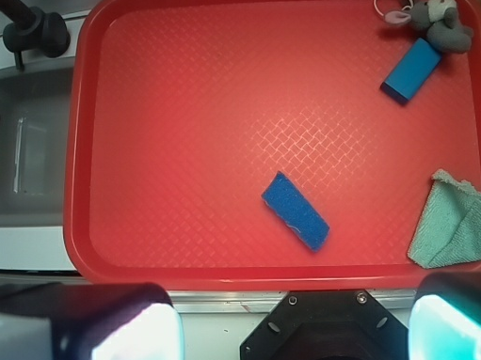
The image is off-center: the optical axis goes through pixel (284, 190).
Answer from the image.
where is the small grey stuffed mouse relative to the camera? answer as x, y, z in mm, using x forward, y left, z up.
(301, -154, 171)
The camera defines the axes x forward, y left, z up. What's the position of the deep blue sponge relative to it in mm?
(294, -10, -19)
